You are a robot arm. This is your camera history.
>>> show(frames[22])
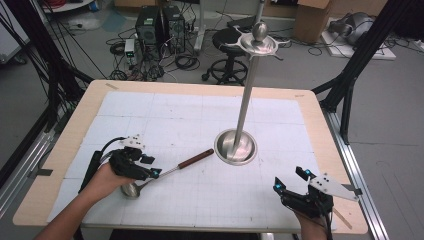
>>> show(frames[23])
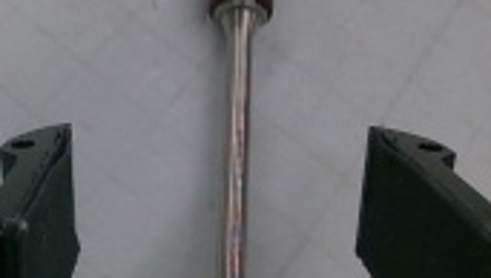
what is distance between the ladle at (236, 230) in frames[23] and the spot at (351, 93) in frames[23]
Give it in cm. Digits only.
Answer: 5.4
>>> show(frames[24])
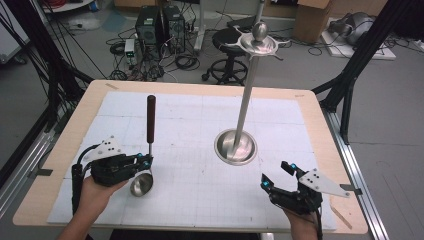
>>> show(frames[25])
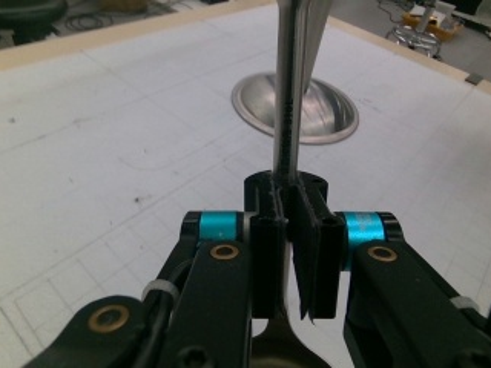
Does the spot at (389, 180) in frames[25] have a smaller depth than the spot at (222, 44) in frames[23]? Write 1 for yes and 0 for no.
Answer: 0
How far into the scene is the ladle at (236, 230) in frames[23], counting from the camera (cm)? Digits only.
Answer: 15.3
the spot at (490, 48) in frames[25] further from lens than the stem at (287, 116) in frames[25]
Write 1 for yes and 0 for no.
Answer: 1
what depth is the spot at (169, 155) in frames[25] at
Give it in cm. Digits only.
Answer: 30.0
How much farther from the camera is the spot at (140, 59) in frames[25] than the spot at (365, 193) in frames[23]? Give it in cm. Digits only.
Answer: 30.5
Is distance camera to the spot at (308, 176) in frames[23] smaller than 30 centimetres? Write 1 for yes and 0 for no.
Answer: 1
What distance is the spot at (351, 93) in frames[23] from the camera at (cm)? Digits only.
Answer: 17.9
